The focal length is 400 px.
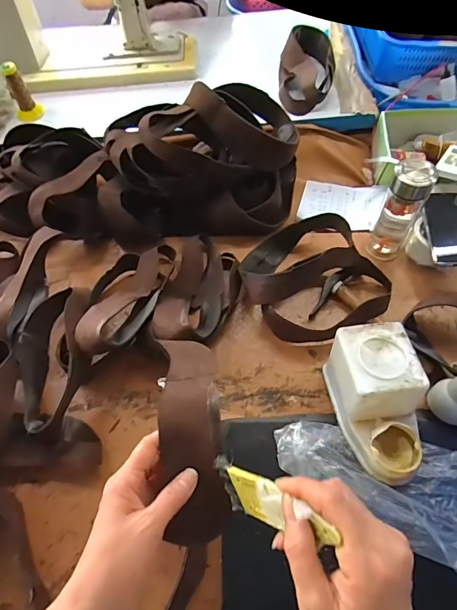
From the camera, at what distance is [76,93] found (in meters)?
0.973

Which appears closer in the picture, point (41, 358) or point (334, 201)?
point (41, 358)

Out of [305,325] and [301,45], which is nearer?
[305,325]

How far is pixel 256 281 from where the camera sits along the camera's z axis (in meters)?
0.692

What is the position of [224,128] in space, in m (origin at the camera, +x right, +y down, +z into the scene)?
(-0.007, -0.319, 0.729)

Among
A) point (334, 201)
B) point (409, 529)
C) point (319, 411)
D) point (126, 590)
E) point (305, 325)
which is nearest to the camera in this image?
point (126, 590)

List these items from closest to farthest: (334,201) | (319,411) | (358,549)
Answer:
(358,549)
(319,411)
(334,201)

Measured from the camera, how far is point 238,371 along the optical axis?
696 mm

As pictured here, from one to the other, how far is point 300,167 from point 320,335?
433mm

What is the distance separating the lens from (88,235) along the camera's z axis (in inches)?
35.15

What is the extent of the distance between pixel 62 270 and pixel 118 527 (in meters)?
0.625

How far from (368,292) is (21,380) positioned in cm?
63.1

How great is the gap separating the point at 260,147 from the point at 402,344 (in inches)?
17.47

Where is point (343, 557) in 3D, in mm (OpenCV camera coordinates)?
(69, 152, 243)

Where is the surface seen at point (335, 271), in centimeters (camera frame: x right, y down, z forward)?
(20.2, -6.3, 75.9)

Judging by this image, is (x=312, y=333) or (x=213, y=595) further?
(x=312, y=333)

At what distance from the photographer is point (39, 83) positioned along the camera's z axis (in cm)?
93.7

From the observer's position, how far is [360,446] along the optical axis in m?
0.572

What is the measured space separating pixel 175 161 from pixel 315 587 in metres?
0.641

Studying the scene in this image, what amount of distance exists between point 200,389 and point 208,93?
552 millimetres

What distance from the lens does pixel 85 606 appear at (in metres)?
0.282

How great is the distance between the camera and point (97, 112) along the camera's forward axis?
99.4 cm

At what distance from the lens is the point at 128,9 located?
0.942 m
